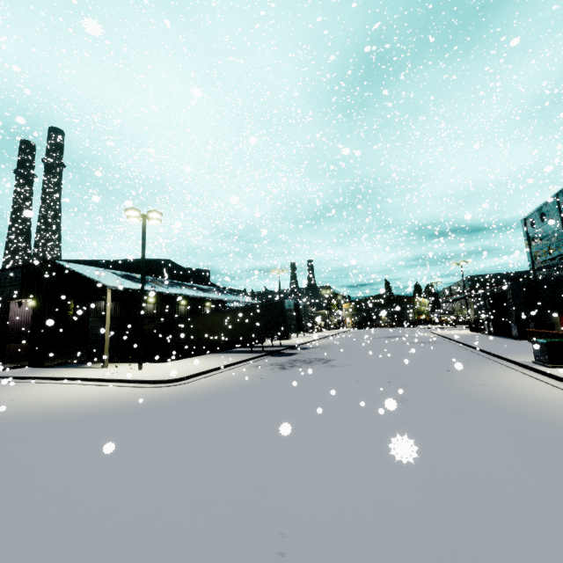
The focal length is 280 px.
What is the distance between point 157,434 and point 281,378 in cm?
723

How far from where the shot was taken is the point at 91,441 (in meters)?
6.93

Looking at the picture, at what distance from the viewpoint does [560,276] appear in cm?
3156

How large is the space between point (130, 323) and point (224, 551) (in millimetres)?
27873

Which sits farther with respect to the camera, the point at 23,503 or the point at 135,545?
the point at 23,503

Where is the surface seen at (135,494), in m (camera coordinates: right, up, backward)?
(-2.38, -3.47, -4.57)

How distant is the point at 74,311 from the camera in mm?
22641

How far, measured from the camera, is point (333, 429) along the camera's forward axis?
22.7 feet

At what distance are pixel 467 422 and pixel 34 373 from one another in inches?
898

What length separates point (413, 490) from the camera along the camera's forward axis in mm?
4344

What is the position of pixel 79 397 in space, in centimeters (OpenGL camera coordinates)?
(-843, -483, -1176)

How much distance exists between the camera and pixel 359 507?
13.2ft

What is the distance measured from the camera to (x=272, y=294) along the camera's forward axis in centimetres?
6731

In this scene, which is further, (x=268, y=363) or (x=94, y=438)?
(x=268, y=363)

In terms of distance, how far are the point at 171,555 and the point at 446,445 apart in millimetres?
5328

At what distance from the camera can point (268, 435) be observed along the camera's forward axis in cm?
673

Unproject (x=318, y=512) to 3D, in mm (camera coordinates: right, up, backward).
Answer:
(511, -3233, -3941)

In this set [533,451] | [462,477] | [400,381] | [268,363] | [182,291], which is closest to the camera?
[462,477]

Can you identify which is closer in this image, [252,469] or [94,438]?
[252,469]

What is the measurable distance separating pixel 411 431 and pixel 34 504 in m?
7.27

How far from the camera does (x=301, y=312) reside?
27.8 m

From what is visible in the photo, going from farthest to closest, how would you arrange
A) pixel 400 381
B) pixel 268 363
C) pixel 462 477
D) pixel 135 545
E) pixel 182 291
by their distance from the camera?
pixel 182 291 → pixel 268 363 → pixel 400 381 → pixel 462 477 → pixel 135 545

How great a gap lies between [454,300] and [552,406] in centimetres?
7512
